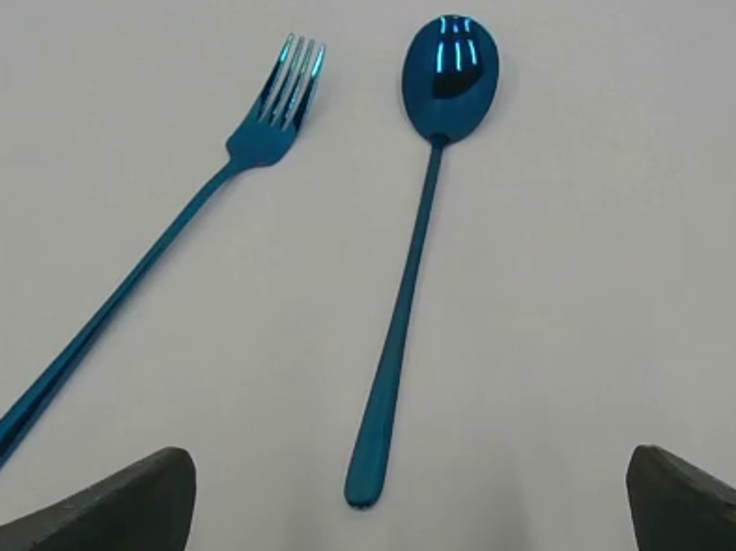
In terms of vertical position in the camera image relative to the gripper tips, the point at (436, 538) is further down.
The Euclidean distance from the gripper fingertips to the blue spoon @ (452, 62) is 19.0 centimetres.
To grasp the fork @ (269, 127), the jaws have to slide left.
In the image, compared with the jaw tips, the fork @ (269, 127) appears higher.
